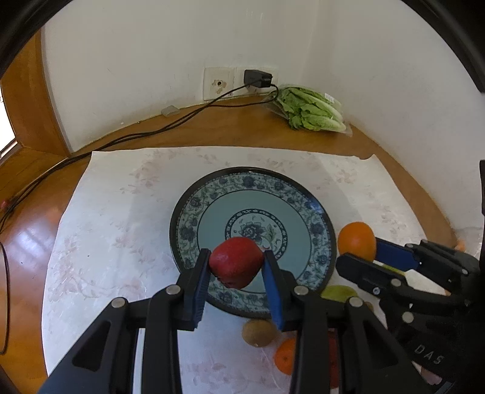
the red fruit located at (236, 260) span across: 3.0 cm
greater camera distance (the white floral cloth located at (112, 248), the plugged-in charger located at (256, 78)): The plugged-in charger
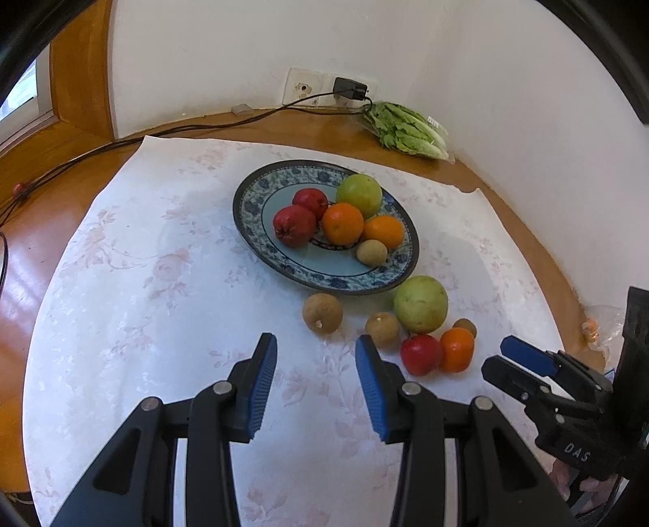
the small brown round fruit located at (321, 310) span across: 2.6 cm
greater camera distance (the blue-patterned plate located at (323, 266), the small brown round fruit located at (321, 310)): The blue-patterned plate
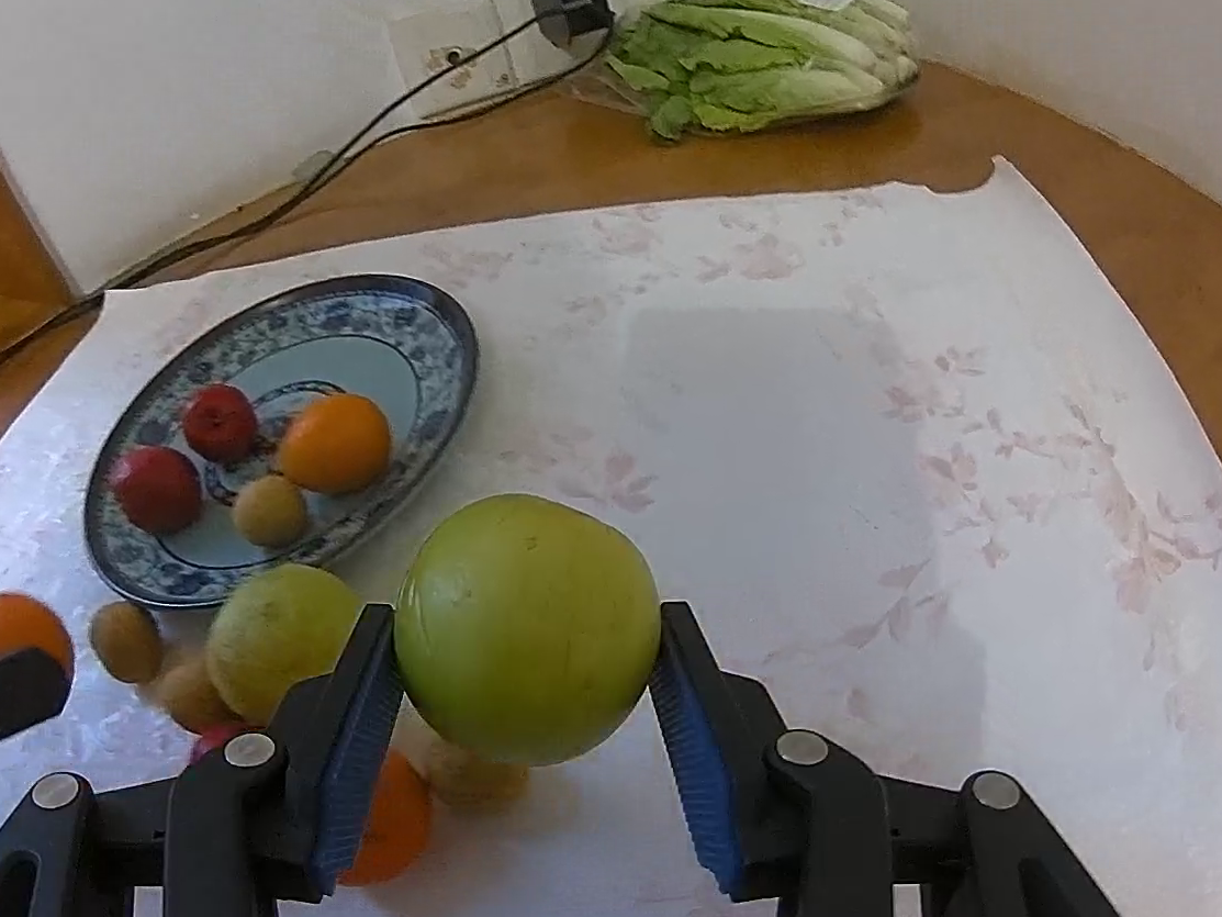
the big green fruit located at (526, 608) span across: 4.2 cm
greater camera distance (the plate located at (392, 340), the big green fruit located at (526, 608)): The plate
